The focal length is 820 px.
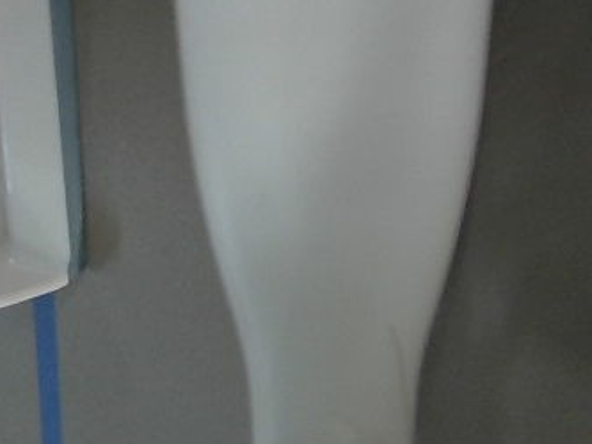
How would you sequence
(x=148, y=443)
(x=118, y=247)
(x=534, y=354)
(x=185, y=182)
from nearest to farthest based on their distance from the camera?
(x=534, y=354), (x=185, y=182), (x=118, y=247), (x=148, y=443)

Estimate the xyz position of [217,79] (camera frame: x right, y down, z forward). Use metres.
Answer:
(-0.011, -0.020, 0.116)

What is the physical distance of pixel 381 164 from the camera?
114 mm

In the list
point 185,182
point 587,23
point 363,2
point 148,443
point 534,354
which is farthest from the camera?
point 148,443

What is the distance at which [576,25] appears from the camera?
5.31 inches

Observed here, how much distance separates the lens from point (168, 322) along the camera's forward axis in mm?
220

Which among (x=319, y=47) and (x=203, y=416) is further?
(x=203, y=416)

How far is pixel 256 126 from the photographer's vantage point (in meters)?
0.114

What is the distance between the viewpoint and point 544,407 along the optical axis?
0.537ft

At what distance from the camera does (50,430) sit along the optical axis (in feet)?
0.899

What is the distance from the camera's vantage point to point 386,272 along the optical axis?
0.117 metres

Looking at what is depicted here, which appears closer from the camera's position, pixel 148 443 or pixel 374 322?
pixel 374 322

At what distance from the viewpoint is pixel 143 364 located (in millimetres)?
233

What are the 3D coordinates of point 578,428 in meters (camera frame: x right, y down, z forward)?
(0.054, 0.039, 0.161)

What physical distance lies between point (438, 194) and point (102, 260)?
0.426ft

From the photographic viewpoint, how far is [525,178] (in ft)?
0.489

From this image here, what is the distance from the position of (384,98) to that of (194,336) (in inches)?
4.72

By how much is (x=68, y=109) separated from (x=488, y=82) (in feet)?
0.367

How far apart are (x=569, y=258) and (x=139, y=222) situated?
4.31 inches

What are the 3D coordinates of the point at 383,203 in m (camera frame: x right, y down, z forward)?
(0.012, -0.003, 0.116)

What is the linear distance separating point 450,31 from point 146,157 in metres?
0.105

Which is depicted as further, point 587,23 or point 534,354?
point 534,354
